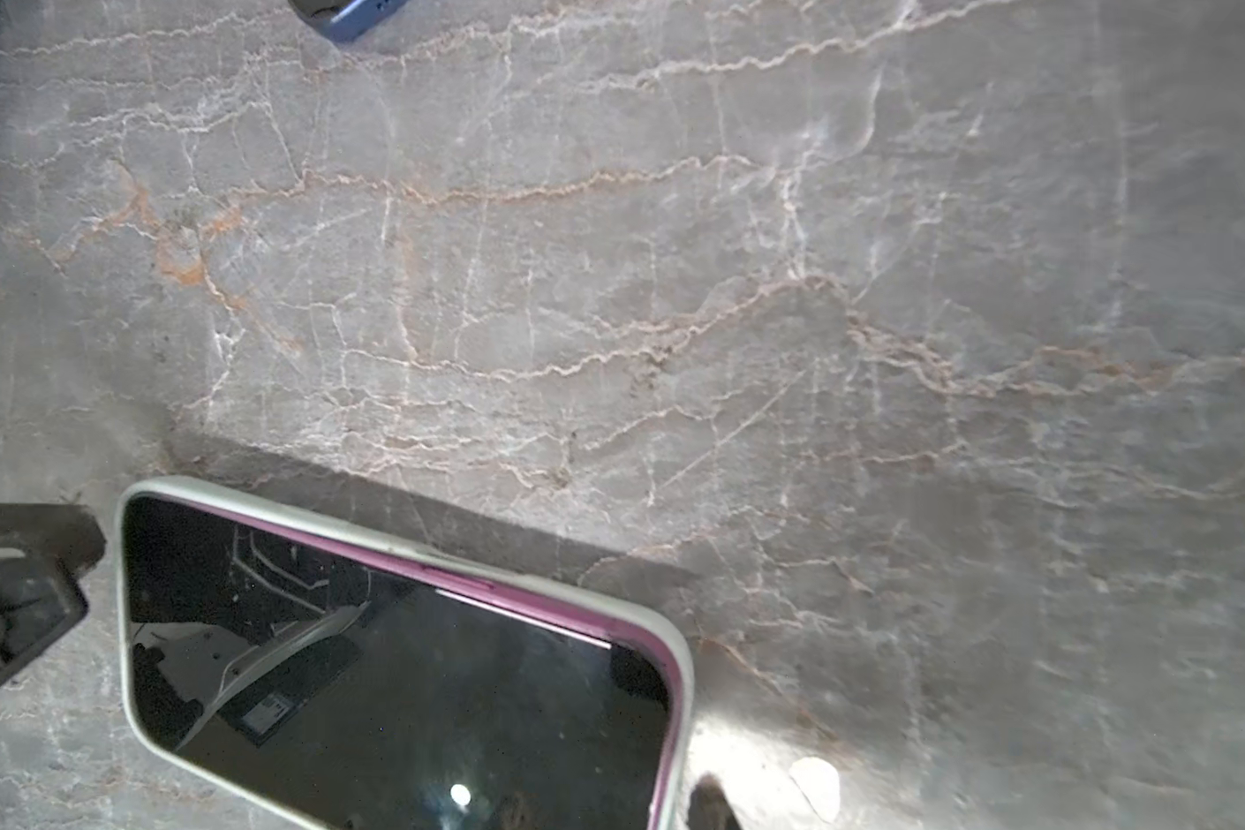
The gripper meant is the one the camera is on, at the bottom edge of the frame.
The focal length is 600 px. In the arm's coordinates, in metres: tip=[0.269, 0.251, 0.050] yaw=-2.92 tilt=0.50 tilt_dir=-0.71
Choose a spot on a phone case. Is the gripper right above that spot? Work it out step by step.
Phone case: at (552, 602)
Going straight down, the gripper lands at: (643, 740)
Gap right in the image ≈ -0.021 m
Gap up in the image ≈ 0.024 m
Image right, in the arm's axes = (cos(yaw), sin(yaw)) = (cos(-2.92), sin(-2.92)) = (-0.976, -0.220)
Image up, in the arm's axes = (-sin(yaw), cos(yaw)) = (0.220, -0.976)
Move = gap right * image right + gap up * image up = -0.021 * (-0.976, -0.220) + 0.024 * (0.220, -0.976) = (0.026, -0.019) m
New position = tip + move = (0.269, 0.251) + (0.026, -0.019) = (0.295, 0.232) m
Length of the move = sqrt(0.026^2 + (-0.019)^2) = 0.032 m
Lined up (within 0.02 m)? 0.032 >= 0.02, so no
